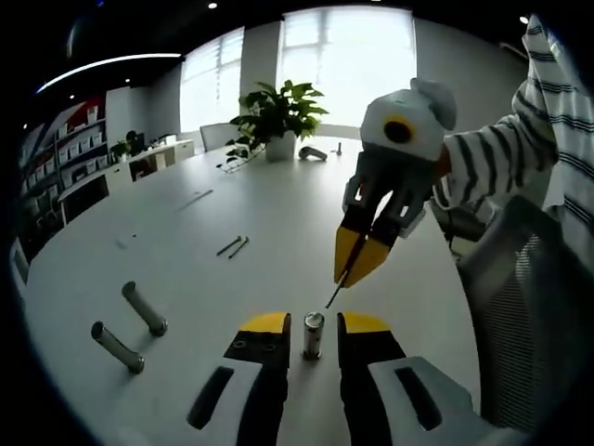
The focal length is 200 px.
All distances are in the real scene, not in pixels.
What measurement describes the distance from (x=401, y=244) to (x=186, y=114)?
4.43 m

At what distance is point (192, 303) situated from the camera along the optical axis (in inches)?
7.30

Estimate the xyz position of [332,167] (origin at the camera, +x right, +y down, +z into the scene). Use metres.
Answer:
(0.082, -0.221, 0.711)

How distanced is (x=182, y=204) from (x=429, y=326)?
0.53 m

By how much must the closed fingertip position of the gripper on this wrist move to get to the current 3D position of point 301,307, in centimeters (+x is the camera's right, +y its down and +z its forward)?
(-1.4, 2.8, 8.4)

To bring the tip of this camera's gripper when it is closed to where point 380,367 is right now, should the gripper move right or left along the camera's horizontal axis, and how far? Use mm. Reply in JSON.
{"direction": "right", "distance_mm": 22}

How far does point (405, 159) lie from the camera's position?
158 millimetres

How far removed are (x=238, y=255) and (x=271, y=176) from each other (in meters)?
0.38

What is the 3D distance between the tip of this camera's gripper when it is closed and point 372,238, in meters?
0.08

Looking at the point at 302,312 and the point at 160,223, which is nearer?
the point at 302,312

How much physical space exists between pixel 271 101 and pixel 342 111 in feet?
5.74

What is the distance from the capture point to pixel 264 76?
2088 millimetres

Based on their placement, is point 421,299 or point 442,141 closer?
point 442,141

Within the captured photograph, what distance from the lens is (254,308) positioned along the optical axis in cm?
19.3

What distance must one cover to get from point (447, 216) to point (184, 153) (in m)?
3.38

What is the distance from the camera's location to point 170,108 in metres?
2.94

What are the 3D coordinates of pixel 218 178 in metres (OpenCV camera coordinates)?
(-0.298, -0.155, 0.572)

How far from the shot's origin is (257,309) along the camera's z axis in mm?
191

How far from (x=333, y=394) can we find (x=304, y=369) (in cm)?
3.5

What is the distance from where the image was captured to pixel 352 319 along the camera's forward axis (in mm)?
100

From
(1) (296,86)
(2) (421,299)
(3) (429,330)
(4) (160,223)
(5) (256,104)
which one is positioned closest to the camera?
(3) (429,330)

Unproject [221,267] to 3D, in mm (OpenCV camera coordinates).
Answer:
(-122, 55, 243)

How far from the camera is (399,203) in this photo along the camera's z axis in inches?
6.23

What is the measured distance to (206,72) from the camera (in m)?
2.38

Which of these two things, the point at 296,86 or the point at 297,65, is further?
the point at 297,65

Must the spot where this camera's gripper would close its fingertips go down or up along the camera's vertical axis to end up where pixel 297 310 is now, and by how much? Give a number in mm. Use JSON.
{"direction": "down", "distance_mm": 30}

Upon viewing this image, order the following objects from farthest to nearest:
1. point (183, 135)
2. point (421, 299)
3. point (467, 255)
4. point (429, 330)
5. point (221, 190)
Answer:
point (183, 135)
point (221, 190)
point (467, 255)
point (421, 299)
point (429, 330)
